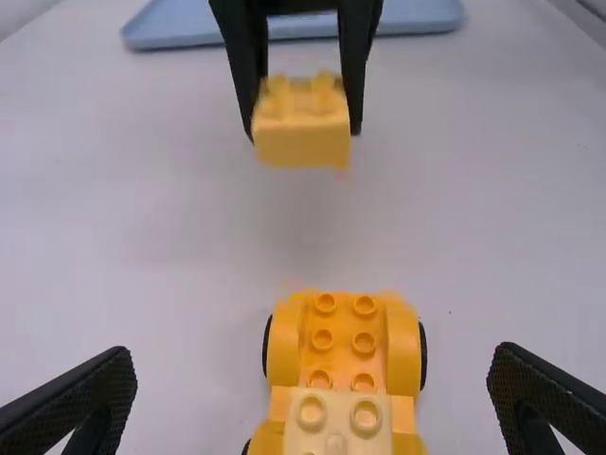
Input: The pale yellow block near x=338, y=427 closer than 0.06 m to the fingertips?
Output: Yes
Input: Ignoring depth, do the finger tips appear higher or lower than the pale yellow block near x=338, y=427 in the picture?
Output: Higher
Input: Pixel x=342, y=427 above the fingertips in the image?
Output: No
